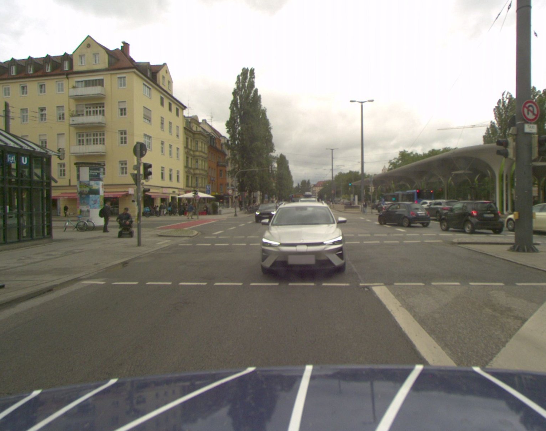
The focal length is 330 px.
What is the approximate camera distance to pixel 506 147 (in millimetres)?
7990

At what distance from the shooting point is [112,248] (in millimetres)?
12950

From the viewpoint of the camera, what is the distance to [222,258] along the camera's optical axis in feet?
33.3

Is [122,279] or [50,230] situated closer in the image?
[122,279]

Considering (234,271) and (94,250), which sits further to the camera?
(94,250)

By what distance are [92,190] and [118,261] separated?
41.2 ft

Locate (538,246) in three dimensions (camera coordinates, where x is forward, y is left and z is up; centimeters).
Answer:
(1027, -918, -105)

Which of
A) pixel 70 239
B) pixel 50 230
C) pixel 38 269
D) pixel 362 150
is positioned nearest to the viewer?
pixel 38 269

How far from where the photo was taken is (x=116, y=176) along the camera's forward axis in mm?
41543

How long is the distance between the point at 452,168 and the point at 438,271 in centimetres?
4426

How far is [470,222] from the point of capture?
1394 centimetres

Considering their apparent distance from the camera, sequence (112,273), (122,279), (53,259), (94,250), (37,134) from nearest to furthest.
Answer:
(122,279)
(112,273)
(53,259)
(94,250)
(37,134)

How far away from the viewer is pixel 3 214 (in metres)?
11.8

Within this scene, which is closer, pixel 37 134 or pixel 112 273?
pixel 112 273

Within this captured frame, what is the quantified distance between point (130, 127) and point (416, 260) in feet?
131

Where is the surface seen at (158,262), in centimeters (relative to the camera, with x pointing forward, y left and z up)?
(1001, 323, -135)

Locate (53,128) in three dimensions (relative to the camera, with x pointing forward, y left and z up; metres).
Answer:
(43.80, 26.94, 11.03)

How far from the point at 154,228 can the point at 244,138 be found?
148 feet

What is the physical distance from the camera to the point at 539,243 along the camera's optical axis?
36.6ft

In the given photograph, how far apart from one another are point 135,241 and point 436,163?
41.4 metres

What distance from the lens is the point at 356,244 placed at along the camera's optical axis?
11.9m

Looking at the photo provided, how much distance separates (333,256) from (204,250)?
6759 millimetres

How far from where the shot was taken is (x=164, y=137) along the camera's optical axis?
48.4 metres
